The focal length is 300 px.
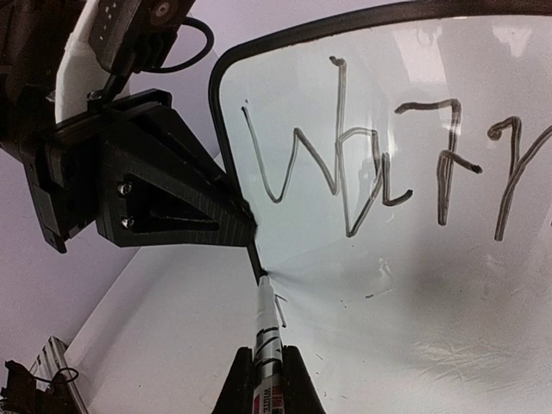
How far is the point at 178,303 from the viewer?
43.6 centimetres

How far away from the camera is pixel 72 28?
0.13 meters

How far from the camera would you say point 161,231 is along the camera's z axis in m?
0.14

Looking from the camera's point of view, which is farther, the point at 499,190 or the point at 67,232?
the point at 67,232

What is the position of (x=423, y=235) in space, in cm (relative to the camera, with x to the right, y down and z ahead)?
(4.9, 0.9, 8.6)

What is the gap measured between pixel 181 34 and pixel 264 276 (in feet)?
2.21

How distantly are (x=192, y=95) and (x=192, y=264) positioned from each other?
0.41 metres

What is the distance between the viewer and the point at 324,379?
0.16 meters

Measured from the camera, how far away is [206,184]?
0.424ft

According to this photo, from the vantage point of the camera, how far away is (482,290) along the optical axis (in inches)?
3.11

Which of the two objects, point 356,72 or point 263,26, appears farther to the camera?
point 263,26

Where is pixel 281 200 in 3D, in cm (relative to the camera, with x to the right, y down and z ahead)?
(0.5, -0.3, 11.7)

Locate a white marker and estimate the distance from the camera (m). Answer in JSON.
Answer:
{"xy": [266, 319], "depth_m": 0.109}

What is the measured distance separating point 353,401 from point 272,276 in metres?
0.10

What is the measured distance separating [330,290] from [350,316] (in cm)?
1.5

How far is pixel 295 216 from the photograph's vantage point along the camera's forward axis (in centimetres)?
11.6

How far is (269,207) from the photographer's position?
0.12 m

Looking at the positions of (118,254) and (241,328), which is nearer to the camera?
(241,328)
